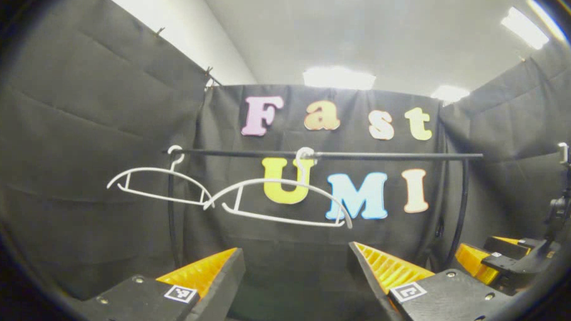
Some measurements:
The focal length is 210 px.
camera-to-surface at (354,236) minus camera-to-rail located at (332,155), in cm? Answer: 60.1 centimeters more distance.
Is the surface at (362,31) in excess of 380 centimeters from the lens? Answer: No
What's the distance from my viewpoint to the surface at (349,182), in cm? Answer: That's 115.2 centimeters.
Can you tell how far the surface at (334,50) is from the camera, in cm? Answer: 246.7 centimeters, roughly.
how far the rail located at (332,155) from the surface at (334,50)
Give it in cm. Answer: About 278.0 centimeters, straight-line.
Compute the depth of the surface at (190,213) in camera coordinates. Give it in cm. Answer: Its depth is about 120.9 centimeters.
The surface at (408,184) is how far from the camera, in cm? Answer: 107.4 centimeters.
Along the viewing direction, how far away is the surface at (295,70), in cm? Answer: I'd say 312.5 centimeters.
